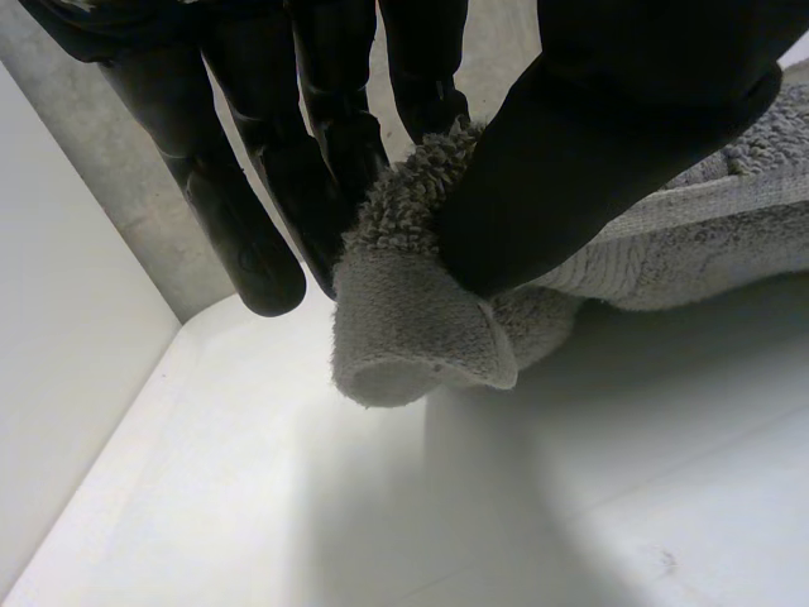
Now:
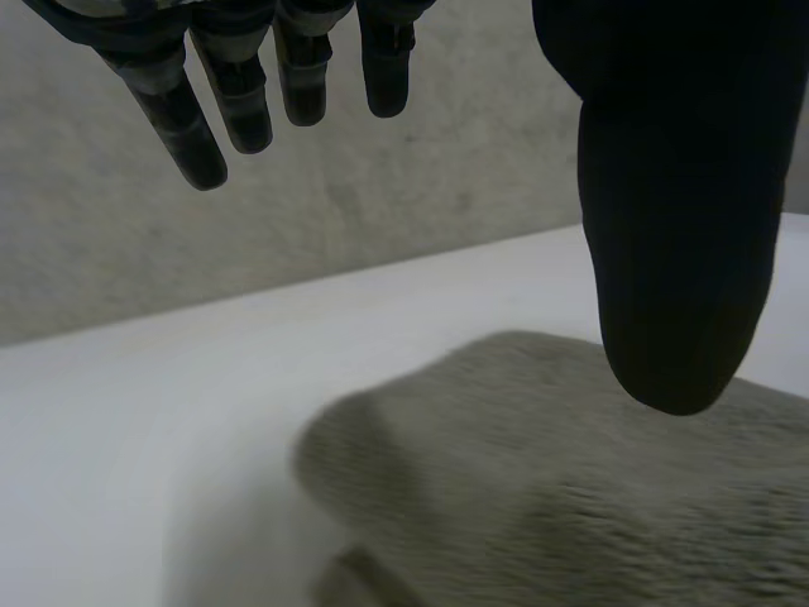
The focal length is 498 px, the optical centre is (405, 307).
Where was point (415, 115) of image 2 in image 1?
out of view
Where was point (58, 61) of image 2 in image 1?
out of view
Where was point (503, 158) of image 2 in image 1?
out of view
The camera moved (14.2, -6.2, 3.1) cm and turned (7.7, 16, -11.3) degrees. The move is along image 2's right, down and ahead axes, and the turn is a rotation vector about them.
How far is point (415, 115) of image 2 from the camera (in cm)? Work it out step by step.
In image 1: out of view, so can't triangulate
Depth ≈ 67.6 cm
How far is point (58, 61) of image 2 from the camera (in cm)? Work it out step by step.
In image 1: out of view, so can't triangulate
Depth ≈ 52.2 cm
